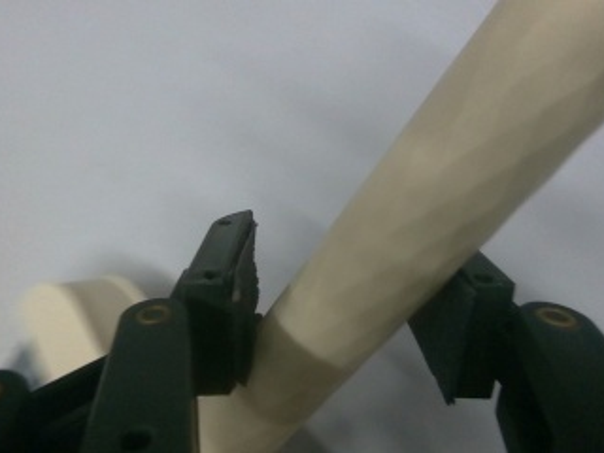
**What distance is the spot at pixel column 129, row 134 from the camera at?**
The depth is 17.6 cm.

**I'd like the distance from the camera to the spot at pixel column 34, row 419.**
Looks like 5.7 cm.

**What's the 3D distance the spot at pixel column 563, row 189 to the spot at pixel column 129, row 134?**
I get 17.6 cm.

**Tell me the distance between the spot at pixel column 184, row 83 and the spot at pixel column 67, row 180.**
Somewhere around 6.6 cm.

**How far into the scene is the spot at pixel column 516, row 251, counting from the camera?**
It's roughly 14.9 cm from the lens.

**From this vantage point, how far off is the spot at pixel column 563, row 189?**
The spot at pixel column 563, row 189 sits about 15.6 cm away.

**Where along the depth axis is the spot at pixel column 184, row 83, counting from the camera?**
About 18.3 cm from the camera.

